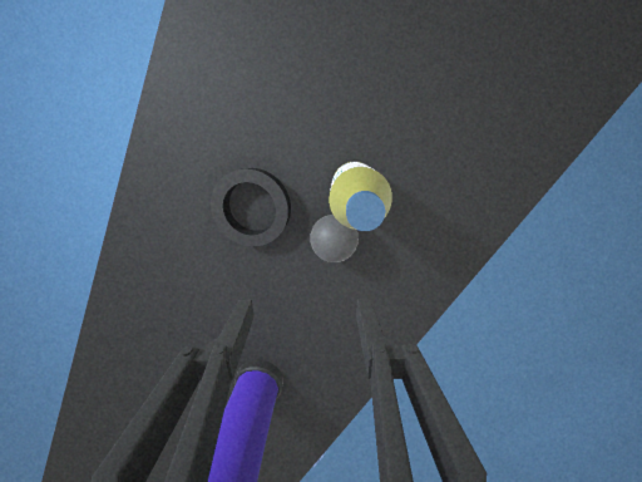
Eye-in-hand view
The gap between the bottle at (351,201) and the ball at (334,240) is 0.5 inches.
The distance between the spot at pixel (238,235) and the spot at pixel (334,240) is 5.8 inches.
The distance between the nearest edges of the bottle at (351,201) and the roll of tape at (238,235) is 2.6 inches.
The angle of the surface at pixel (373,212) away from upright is 90°.
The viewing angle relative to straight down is 20°.
